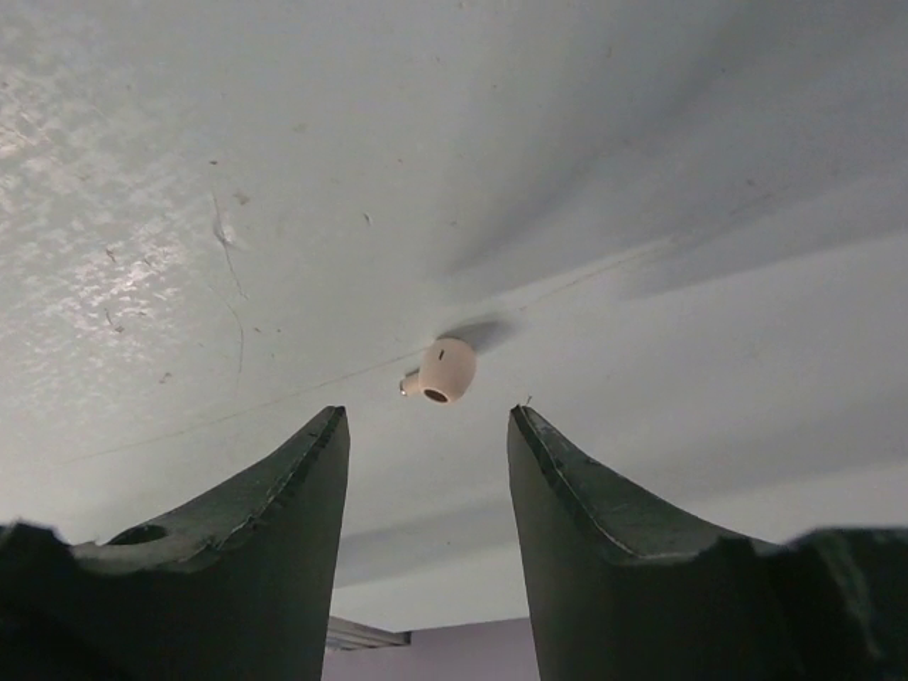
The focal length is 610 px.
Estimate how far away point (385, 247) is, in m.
0.14
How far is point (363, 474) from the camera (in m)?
0.26
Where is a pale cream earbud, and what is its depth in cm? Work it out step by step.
Location: (444, 376)
Opposite edges: (425, 396), (467, 344)
Span in the image = √((467 - 425)² + (396 - 344)²) = 67 px
True span ≈ 1.8 cm
Distance = focal length × true span / span in the image = 610 × 1.8 / 67 = 16.4 cm
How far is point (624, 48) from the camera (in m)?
0.10
